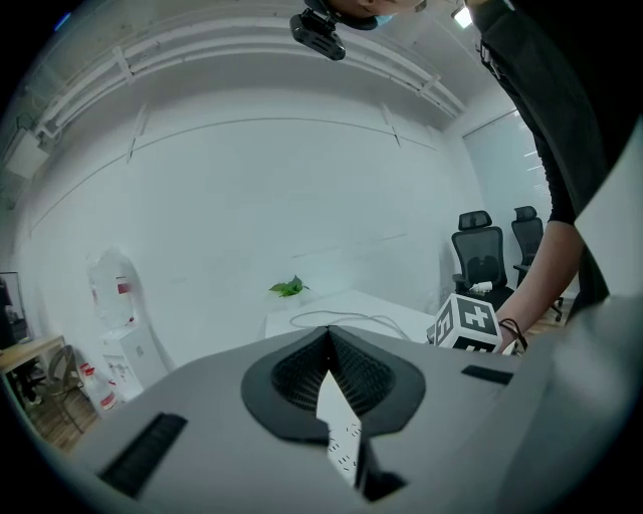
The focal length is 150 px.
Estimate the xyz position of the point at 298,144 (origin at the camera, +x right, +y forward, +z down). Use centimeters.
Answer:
(-18.4, 97.3, -82.9)

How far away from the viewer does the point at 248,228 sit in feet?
2.848

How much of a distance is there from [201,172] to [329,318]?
1.190m

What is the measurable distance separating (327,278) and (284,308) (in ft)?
1.114

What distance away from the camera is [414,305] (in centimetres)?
128.9

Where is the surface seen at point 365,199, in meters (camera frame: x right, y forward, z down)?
(0.328, 1.132, -0.442)

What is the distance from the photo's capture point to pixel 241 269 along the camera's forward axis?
0.849 m

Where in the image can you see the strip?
(344,424)

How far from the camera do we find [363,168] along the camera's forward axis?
1.139 metres

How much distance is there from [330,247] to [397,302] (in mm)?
783

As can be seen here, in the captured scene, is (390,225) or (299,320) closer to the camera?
(299,320)

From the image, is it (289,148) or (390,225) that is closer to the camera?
(289,148)

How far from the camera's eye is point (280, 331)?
62.2 centimetres

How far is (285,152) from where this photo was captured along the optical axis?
943 millimetres

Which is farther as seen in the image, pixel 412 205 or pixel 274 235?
pixel 412 205

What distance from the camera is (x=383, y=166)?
121.3cm

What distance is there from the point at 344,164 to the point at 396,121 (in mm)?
1123

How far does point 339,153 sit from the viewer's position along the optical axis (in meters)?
1.073
